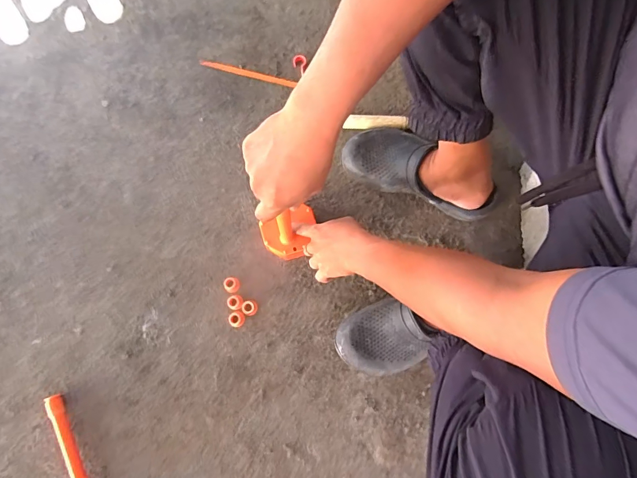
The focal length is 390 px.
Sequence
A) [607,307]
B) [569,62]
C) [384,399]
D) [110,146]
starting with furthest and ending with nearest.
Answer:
[110,146]
[384,399]
[569,62]
[607,307]

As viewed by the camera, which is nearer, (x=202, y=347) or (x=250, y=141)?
(x=250, y=141)

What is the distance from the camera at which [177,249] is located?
0.724 metres

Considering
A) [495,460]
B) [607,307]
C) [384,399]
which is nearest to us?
[607,307]

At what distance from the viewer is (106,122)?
2.500ft

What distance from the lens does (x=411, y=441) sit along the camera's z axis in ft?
2.152

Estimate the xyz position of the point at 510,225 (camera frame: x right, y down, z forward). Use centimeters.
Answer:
(36.5, -2.6, 73.5)

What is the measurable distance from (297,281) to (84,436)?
446 mm

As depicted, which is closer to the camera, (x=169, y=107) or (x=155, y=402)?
(x=155, y=402)

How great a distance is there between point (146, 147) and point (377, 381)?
0.617 m

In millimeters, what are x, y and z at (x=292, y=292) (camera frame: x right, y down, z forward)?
(-47, 98, 707)

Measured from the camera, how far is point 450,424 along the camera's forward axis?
0.311 metres

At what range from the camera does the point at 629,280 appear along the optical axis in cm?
22.4

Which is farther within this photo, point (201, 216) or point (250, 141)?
point (201, 216)

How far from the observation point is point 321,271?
1.919ft

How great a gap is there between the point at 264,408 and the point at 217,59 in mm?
681

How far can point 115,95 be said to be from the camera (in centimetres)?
76.8

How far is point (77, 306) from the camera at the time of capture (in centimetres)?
70.3

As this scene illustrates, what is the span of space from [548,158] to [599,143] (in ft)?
0.177

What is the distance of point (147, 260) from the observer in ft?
2.353

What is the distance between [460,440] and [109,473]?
63.1 cm

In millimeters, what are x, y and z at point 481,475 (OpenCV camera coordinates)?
(107, 155, 253)

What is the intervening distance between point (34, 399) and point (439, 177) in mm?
785
